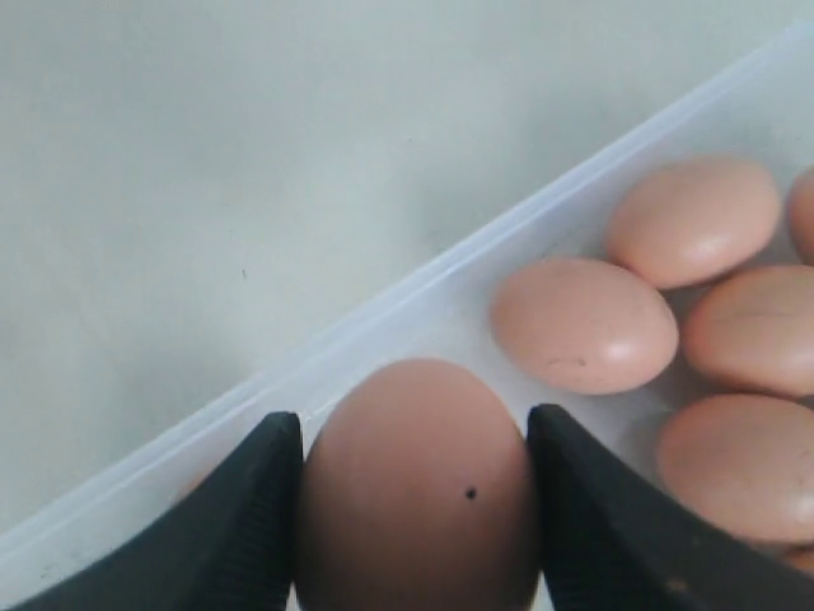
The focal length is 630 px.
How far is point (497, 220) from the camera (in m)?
0.245
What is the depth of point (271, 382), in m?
0.226
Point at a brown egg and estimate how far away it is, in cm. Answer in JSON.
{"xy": [420, 499], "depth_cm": 8.9}
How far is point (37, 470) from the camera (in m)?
0.217
